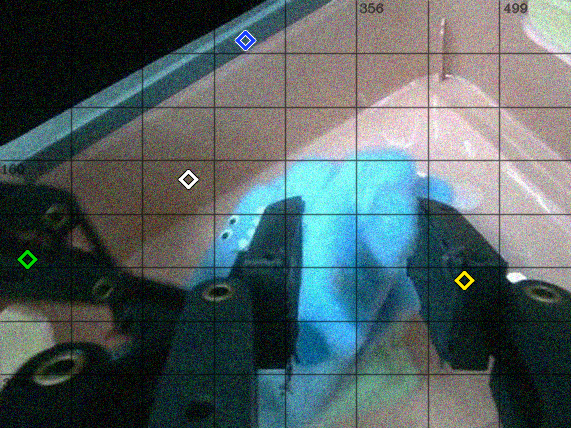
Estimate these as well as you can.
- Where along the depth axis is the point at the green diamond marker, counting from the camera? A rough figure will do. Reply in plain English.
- Depth: 0.09 metres.
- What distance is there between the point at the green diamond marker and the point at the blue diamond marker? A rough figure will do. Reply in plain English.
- ~0.13 metres
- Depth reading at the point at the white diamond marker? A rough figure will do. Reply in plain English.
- 0.22 metres from the camera.
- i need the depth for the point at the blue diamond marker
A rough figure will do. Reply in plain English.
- 0.18 metres or so.
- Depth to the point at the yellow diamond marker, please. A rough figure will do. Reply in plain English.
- About 0.07 metres from the camera.
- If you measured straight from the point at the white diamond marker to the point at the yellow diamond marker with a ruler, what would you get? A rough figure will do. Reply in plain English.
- About 0.18 metres, straight-line.
